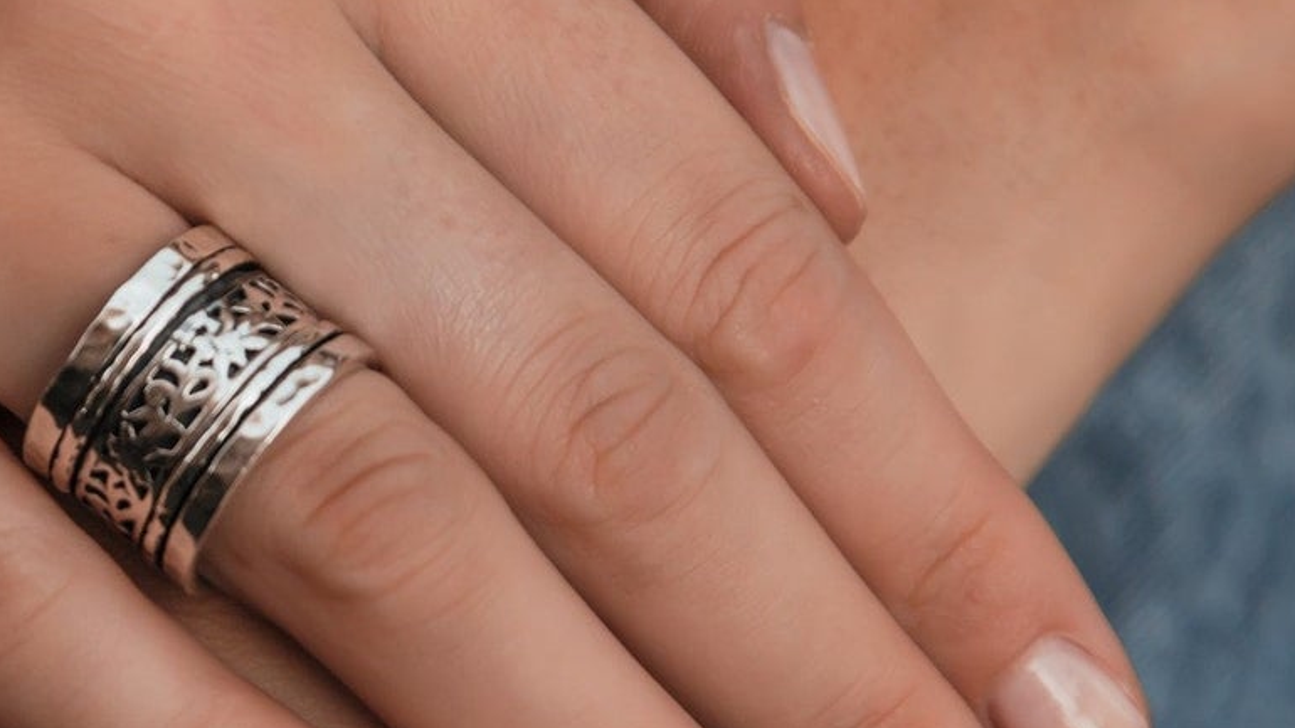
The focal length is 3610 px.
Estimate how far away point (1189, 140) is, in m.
0.303
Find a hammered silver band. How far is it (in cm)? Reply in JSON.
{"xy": [182, 394], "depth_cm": 26.8}
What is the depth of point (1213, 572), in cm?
34.2
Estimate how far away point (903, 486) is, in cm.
28.2
